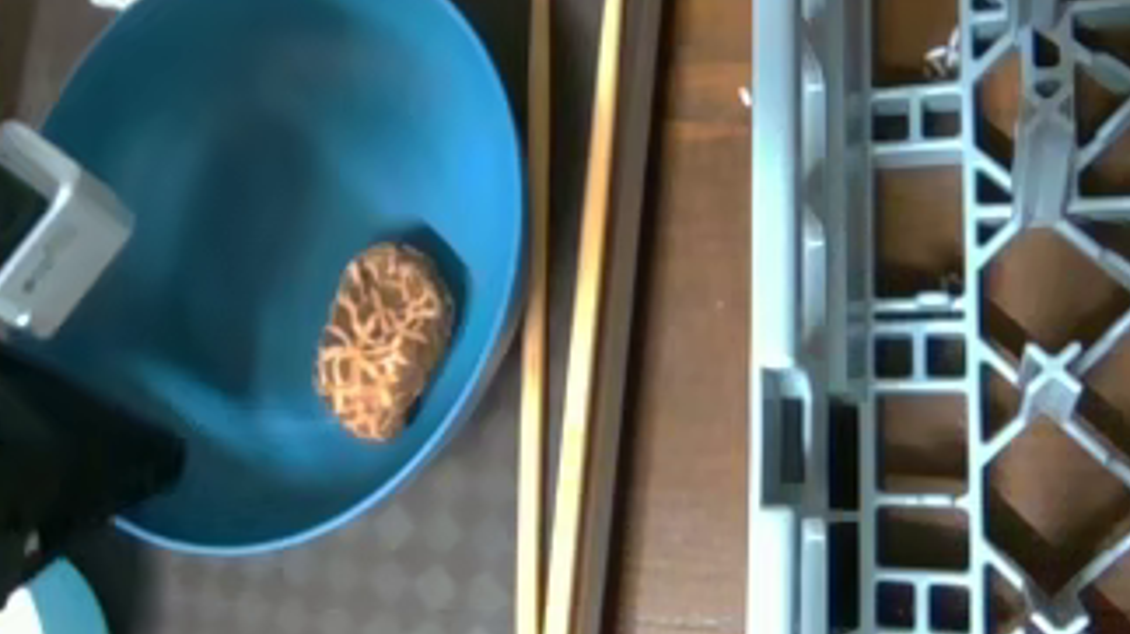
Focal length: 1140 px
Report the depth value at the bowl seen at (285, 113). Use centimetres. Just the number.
41.9
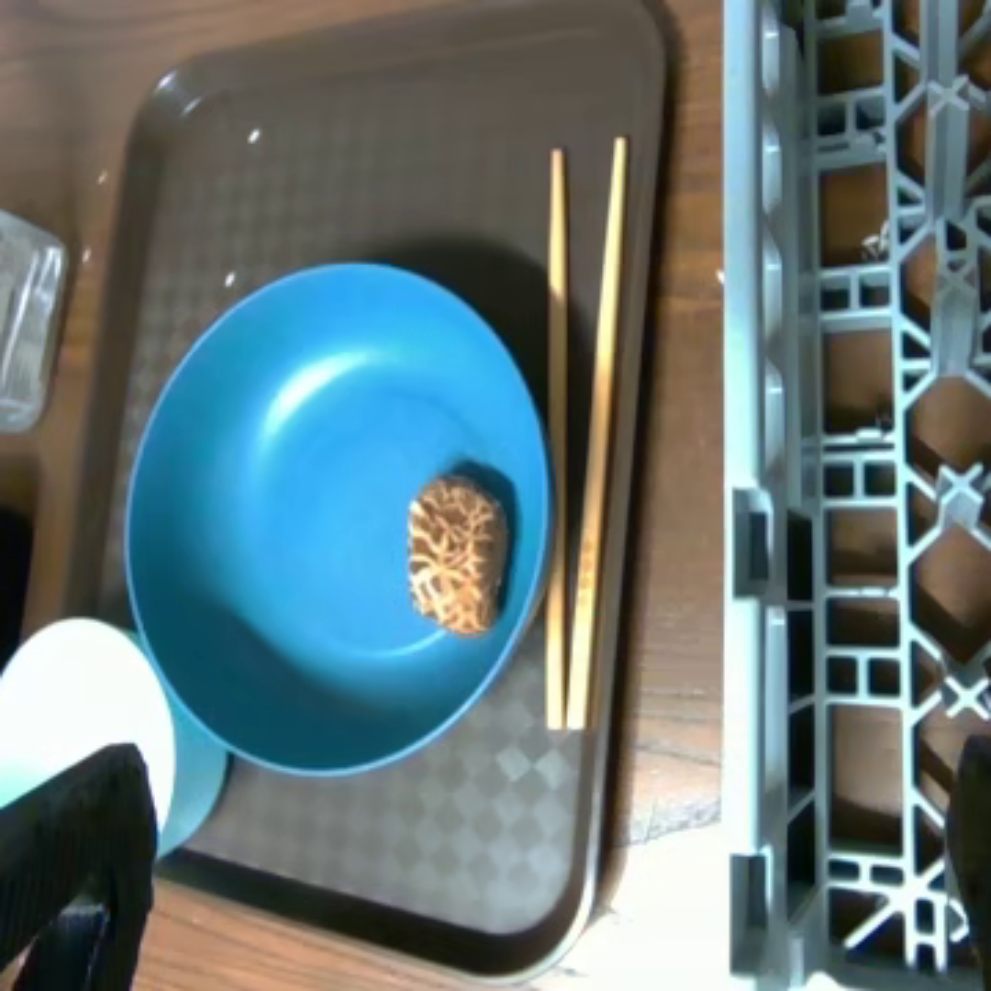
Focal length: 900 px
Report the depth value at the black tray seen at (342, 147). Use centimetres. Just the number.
43.5
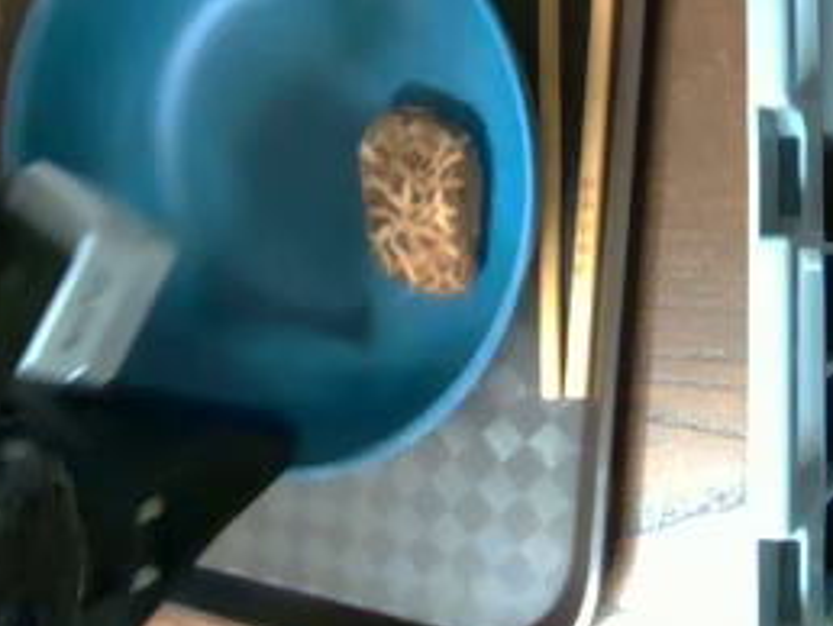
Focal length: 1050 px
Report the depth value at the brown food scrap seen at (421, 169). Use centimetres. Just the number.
34.1
